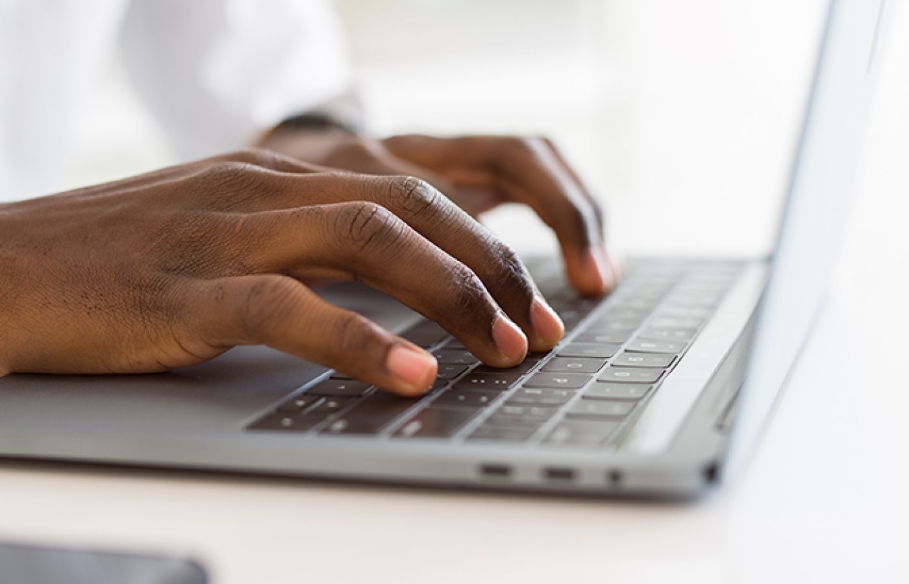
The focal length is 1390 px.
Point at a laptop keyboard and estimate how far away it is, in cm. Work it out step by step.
Position in the image: (538, 385)
Opposite edges: (251, 429), (734, 279)
Apparent size = √((734 - 251)² + (429 - 279)²) = 506 px
Real size ≈ 19.0 cm
Distance = focal length × real size / apparent size = 1390 × 19.0 / 506 = 52.2 cm
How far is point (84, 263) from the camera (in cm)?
57.8
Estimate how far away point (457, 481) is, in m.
0.450
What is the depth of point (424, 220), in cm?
57.3
